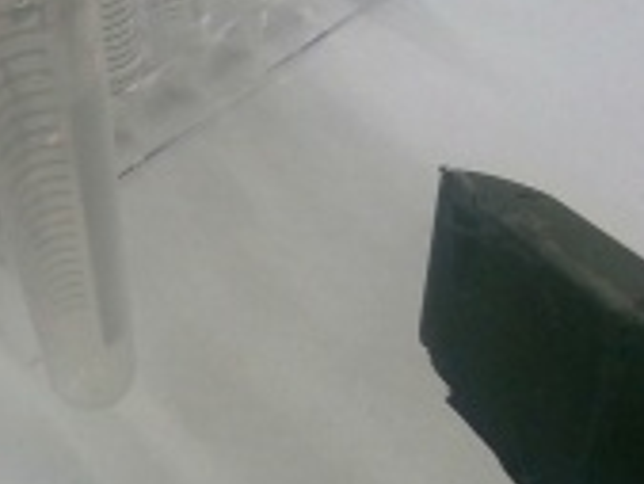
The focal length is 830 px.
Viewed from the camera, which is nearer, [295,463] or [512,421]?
[512,421]

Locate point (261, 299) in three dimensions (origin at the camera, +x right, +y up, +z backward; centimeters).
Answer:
(-1.5, -1.4, -20.3)

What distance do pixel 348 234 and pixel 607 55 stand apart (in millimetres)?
104

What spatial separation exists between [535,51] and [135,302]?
0.145 meters

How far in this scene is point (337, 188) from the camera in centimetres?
22.7

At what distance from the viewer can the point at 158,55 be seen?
20.7 centimetres

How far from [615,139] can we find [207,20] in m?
0.115

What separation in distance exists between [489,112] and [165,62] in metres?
0.094

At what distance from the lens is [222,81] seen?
0.244 meters

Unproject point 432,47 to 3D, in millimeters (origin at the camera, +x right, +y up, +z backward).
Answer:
(31, 59, -264)

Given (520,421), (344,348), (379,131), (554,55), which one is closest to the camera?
(520,421)

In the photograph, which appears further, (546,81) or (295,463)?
(546,81)

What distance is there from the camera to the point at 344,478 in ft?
0.587

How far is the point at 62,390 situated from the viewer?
179mm

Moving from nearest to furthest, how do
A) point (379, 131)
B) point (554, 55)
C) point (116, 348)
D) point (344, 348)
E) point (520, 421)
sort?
point (520, 421) < point (116, 348) < point (344, 348) < point (379, 131) < point (554, 55)

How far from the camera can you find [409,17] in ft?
0.891

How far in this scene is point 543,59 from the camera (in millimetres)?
265

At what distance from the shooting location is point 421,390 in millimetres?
193

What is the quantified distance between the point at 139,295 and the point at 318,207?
5.3cm

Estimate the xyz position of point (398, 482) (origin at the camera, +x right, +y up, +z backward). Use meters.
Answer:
(0.015, -0.050, -0.180)

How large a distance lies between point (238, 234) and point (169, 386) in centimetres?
4.6

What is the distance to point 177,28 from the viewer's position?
0.681 ft
